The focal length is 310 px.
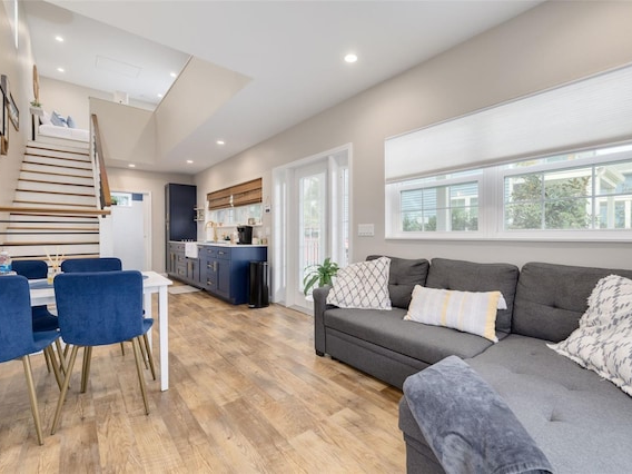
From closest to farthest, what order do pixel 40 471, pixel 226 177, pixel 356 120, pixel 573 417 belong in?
pixel 573 417
pixel 40 471
pixel 356 120
pixel 226 177

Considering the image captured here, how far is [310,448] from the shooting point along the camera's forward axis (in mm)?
1571

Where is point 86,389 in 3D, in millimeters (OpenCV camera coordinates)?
(-1597, 1065, 2164)

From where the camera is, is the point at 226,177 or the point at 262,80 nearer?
the point at 262,80

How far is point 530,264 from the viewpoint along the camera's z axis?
6.63 feet

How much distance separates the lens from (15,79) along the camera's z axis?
420 cm

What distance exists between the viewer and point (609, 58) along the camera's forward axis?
5.84 feet

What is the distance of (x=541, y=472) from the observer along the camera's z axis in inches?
30.7

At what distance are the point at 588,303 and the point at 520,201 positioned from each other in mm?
857

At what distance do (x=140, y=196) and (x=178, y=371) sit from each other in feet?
19.6

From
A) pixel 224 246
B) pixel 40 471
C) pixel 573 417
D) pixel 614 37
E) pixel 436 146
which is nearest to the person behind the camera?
pixel 573 417

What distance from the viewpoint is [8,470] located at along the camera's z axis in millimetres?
1439

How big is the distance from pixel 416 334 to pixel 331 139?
2.53 metres

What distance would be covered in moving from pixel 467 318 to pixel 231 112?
3448 millimetres

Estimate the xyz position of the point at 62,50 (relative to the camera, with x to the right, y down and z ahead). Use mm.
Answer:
(-4898, -3612, 6032)

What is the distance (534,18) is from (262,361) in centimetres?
328

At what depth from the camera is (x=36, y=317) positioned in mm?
2306

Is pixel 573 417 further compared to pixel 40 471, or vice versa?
pixel 40 471

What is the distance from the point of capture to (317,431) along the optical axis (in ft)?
5.61

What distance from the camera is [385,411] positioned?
74.6 inches

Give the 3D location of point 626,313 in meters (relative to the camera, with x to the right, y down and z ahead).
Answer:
(1.49, 0.36, 1.43)

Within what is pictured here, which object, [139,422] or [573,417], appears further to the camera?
[139,422]

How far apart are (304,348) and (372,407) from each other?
1.09 m
